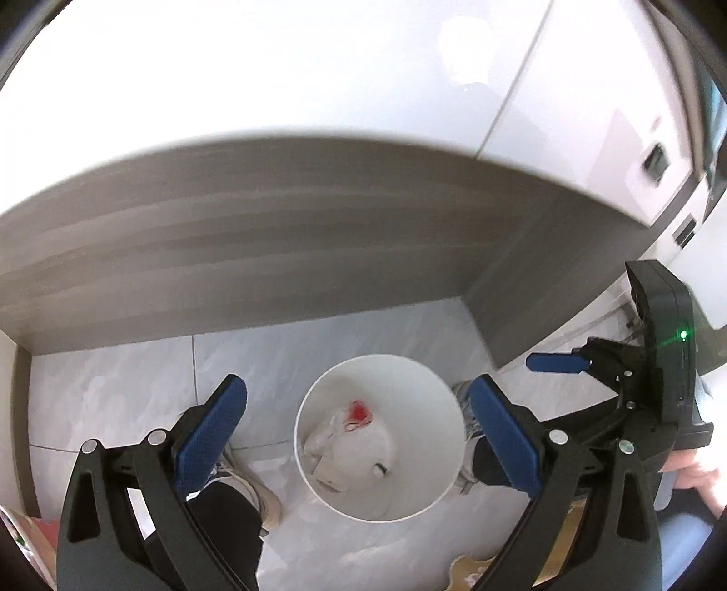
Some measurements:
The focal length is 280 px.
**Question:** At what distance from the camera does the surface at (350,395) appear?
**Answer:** 0.526 meters.

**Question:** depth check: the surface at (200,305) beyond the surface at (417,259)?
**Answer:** No.

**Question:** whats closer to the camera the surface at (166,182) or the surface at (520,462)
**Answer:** The surface at (520,462).

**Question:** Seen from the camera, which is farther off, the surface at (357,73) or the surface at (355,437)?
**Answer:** The surface at (355,437).

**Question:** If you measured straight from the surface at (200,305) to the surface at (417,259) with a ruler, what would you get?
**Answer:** 0.477 meters.

